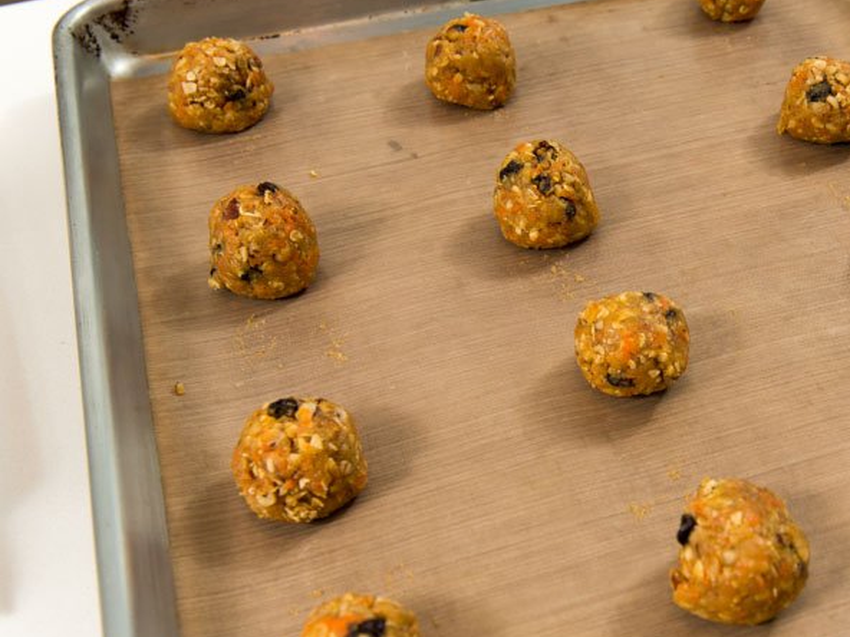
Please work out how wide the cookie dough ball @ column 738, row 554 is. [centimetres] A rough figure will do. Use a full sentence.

A gripper closing on the cookie dough ball @ column 738, row 554 needs an opening of about 4 centimeters.

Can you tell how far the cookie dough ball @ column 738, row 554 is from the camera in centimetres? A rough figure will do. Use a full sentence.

The range from the camera to the cookie dough ball @ column 738, row 554 is 47 centimeters.

